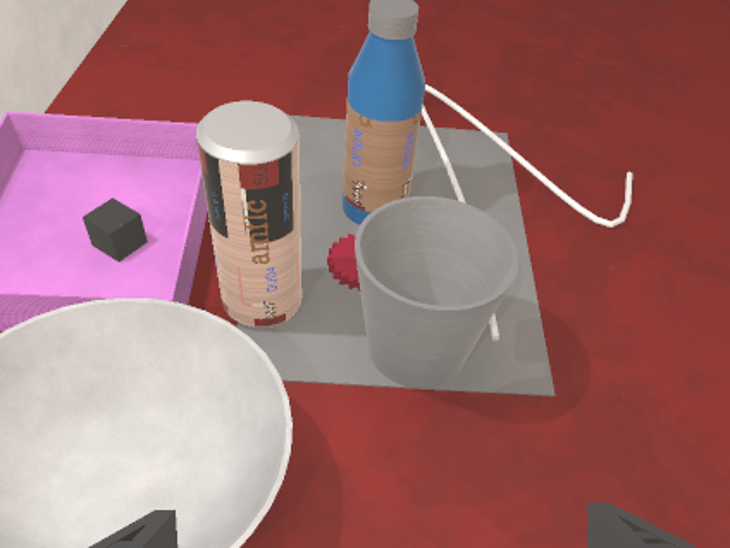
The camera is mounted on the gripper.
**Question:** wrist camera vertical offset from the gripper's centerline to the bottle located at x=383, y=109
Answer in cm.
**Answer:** That's 16.0 centimetres up, gripper frame.

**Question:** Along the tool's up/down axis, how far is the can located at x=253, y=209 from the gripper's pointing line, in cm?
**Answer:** I'd say 9.0 centimetres up.

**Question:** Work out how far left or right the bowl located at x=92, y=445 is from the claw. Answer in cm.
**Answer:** Around 16.0 centimetres left.

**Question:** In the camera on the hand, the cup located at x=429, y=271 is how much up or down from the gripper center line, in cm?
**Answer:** You need 5.7 centimetres up.

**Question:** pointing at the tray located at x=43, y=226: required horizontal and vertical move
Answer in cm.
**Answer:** 23.8 centimetres left and 8.9 centimetres up, then it's aligned.

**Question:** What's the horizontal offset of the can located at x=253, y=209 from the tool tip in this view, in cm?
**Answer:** Probably 6.6 centimetres left.

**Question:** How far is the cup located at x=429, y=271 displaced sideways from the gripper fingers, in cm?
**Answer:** Maybe 3.4 centimetres right.

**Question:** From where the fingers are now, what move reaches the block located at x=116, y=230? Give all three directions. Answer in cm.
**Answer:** It needs 17.4 centimetres left, 8.4 centimetres up and 31.2 centimetres forward.

